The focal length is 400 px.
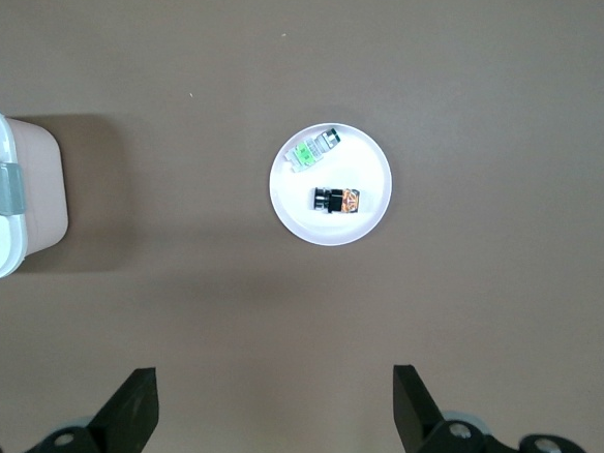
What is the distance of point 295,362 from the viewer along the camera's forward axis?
668 millimetres

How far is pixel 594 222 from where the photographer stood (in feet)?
1.984

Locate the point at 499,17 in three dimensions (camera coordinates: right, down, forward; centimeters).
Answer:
(28.5, -30.3, 57.5)

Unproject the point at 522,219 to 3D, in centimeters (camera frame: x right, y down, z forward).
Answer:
(33.9, -1.0, 61.1)

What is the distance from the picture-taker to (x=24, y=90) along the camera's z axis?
2.080 ft

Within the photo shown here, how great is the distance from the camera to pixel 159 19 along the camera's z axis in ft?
1.987

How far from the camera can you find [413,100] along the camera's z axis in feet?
1.964

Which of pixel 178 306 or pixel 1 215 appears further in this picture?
pixel 178 306

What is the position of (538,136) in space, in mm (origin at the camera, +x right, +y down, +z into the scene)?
(352, -135, 593)

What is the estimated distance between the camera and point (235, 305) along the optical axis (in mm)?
661

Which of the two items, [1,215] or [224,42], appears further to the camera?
[224,42]

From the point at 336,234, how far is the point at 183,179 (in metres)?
0.258

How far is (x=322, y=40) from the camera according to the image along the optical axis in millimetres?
595

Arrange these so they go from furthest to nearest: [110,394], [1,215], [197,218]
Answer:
1. [110,394]
2. [197,218]
3. [1,215]

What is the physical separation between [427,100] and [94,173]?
536 mm

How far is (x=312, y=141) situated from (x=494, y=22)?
0.314 meters

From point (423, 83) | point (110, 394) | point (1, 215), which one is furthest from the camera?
point (110, 394)

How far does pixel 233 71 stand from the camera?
610mm

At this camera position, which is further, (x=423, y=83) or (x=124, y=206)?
(x=124, y=206)

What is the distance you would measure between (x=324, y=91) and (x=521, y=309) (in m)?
0.462

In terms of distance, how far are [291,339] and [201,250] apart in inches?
8.21

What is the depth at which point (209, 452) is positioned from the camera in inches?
27.67

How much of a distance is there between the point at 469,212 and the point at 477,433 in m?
0.560
